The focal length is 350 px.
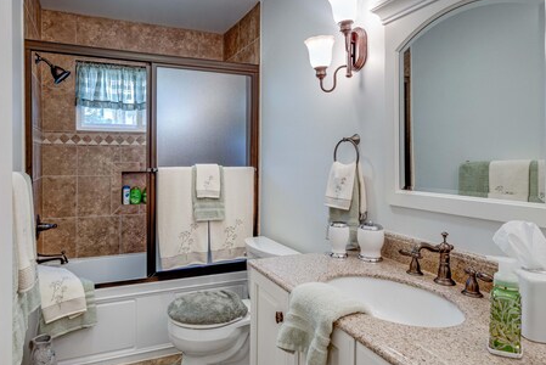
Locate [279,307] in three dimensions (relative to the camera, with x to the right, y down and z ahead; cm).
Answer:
(2, 47, 139)

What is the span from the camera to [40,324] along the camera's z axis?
1.96m

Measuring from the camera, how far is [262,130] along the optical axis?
107 inches

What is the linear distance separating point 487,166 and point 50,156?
308cm

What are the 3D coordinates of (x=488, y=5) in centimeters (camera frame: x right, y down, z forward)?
(73, -61, 127)

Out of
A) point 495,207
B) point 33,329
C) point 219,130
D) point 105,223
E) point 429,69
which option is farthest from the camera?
point 105,223

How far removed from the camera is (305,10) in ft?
7.17

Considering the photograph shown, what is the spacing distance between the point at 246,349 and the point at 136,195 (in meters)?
1.79

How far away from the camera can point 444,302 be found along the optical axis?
1250 millimetres

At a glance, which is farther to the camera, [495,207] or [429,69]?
[429,69]

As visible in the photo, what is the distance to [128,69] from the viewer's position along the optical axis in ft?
9.52

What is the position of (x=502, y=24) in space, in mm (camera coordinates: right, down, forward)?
(757, -528, 1239)

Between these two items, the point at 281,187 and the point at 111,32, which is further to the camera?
the point at 111,32

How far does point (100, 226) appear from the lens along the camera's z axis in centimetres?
309

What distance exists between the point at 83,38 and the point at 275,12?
174cm

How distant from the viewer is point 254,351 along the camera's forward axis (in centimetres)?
160

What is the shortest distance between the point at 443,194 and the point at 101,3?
111 inches

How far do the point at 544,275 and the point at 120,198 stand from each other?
306 cm

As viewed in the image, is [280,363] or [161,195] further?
[161,195]

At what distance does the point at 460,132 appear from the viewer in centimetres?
140

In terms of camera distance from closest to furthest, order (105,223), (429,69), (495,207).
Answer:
(495,207)
(429,69)
(105,223)

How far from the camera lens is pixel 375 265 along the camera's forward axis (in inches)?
60.8

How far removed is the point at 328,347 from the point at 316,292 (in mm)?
156
